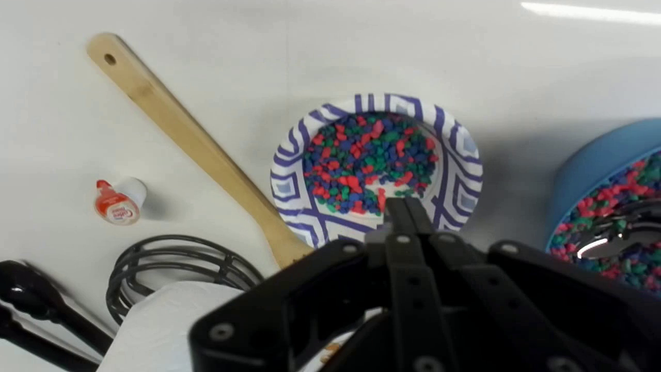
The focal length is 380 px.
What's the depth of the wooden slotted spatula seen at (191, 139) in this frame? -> 28.6 centimeters
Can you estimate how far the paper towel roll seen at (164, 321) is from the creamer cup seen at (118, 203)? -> 10.2 centimeters
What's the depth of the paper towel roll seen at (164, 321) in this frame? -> 30.9 centimeters
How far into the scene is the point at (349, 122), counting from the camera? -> 26.0 centimeters
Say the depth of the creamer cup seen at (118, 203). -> 29.5 centimeters
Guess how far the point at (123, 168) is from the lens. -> 31.5 centimeters
